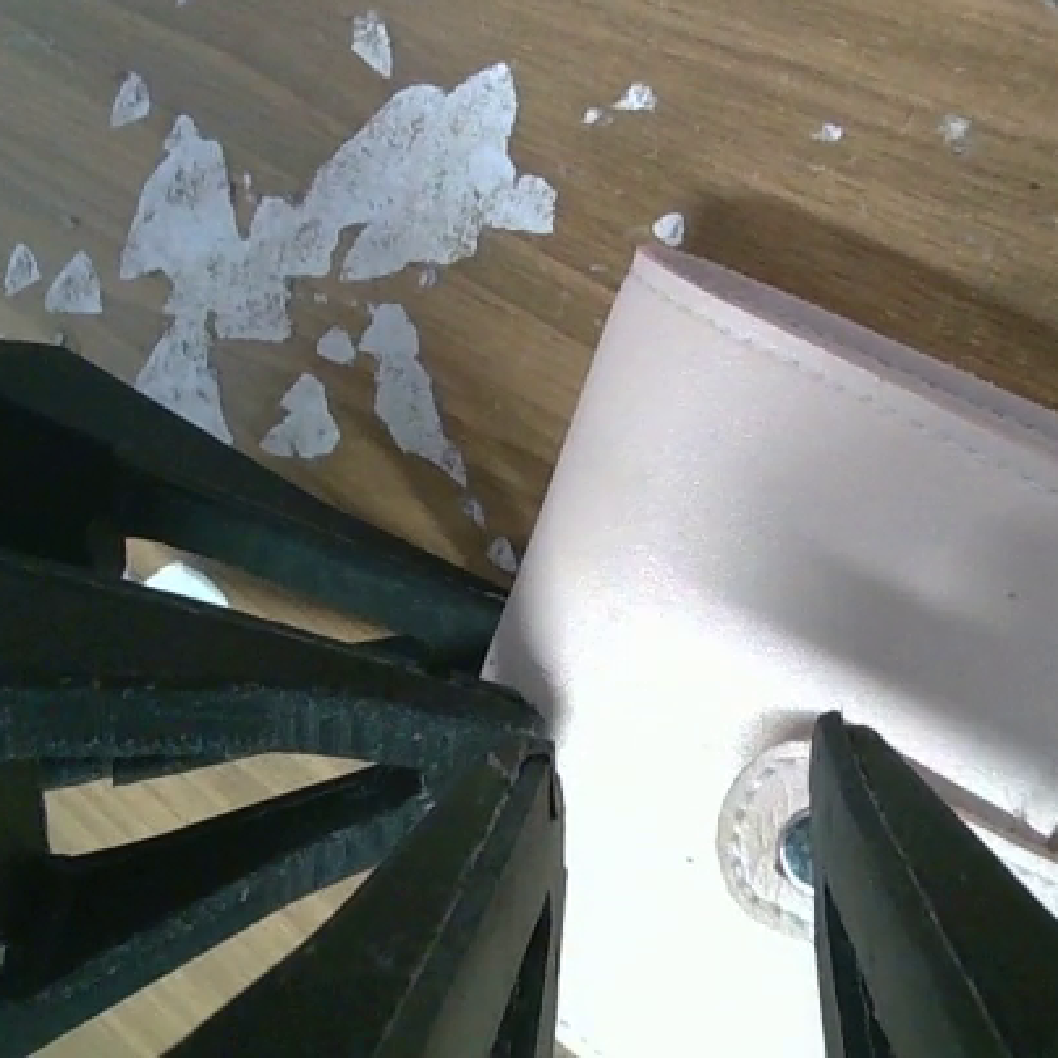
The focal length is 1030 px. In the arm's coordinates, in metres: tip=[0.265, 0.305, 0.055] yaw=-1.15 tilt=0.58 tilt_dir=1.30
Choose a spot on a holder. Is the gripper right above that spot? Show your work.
Holder: at (889, 561)
Going straight down, the gripper lands at: (787, 697)
Offset right in the picture ≈ 0.012 m
Offset up in the picture ≈ 0.017 m
Picture right, in the arm's axes = (cos(yaw), sin(yaw)) = (cos(-1.15), sin(-1.15)) = (0.408, -0.913)
Picture up, in the arm's axes = (-sin(yaw), cos(yaw)) = (0.913, 0.408)
Move = offset right · picture right + offset up · picture up = 0.012 · (0.408, -0.913) + 0.017 · (0.913, 0.408) = (0.020, -0.004) m
Target = tip + move = (0.265, 0.305) + (0.020, -0.004) = (0.285, 0.301) m
Distance to move = √(0.020² + (-0.004)²) = 0.02040 m
Lined up (within 0.02 m)? 0.02040 ≥ 0.02, so no
